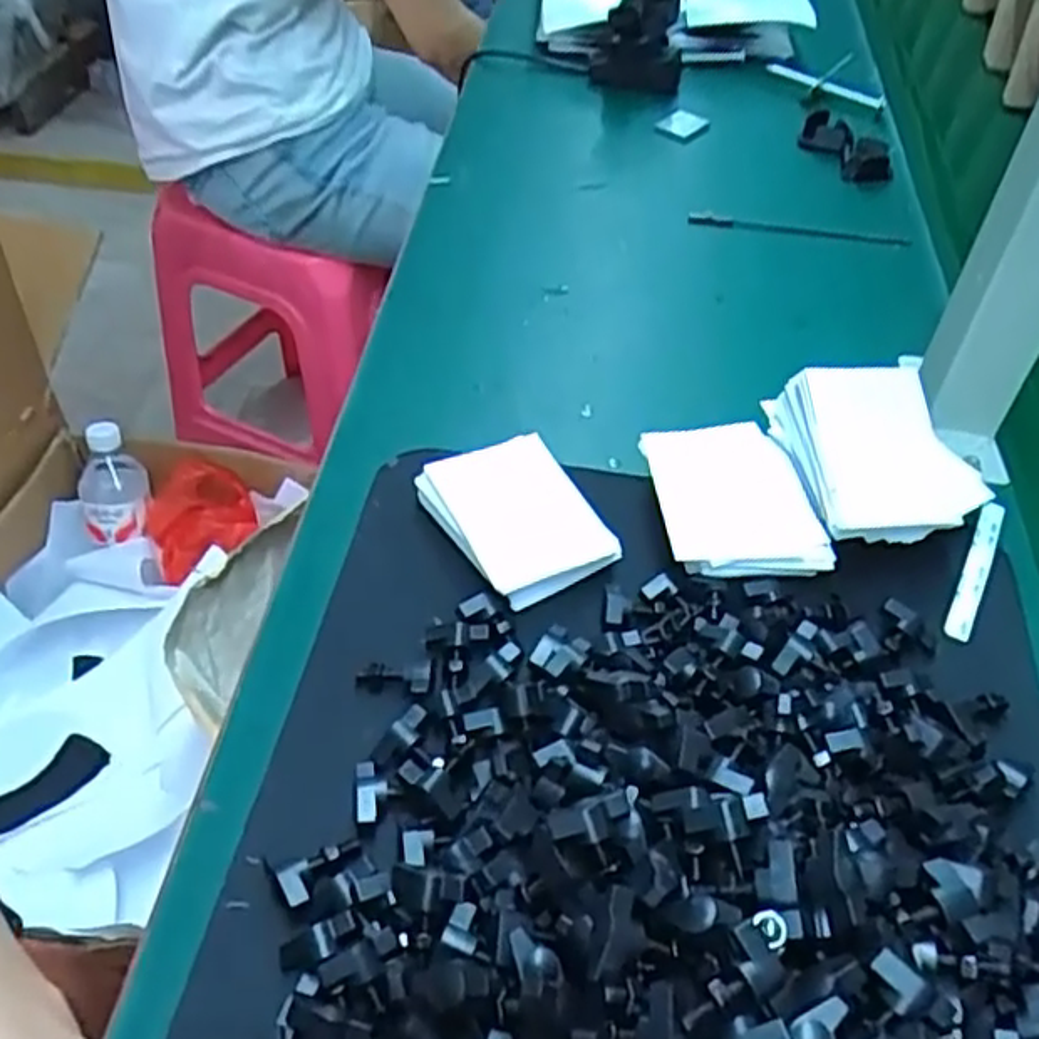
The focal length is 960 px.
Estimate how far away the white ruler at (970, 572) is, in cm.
44.9
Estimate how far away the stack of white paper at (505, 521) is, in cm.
43.6
